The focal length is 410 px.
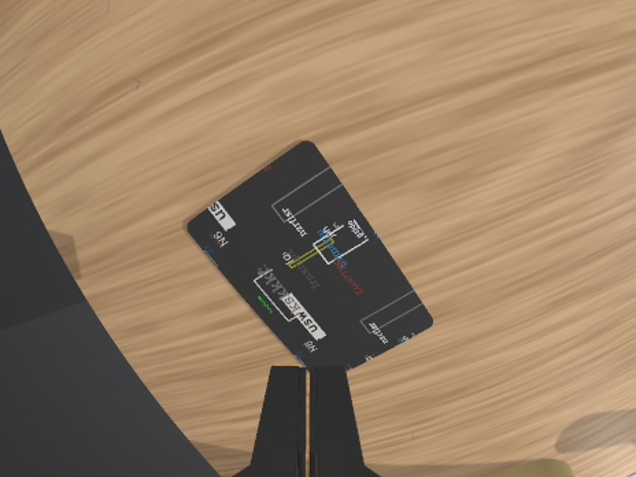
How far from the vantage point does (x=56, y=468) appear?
4.914 feet

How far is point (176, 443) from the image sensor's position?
1.328 metres

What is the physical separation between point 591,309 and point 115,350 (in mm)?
1295

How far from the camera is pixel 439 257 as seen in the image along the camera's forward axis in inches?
5.67

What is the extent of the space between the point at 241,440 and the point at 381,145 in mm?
152

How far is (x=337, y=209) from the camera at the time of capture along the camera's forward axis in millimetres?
137

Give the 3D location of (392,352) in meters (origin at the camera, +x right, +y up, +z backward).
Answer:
(0.030, -0.046, -0.161)

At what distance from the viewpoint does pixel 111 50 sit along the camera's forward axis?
0.381ft

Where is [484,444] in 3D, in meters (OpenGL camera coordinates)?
(0.087, -0.109, -0.187)

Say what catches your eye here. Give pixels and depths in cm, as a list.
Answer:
- card [310, 263]: 14.5 cm

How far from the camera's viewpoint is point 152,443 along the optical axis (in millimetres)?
1339

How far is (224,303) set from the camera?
0.502 ft

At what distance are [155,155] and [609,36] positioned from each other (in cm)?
16.8

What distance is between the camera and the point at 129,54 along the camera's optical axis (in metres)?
0.117
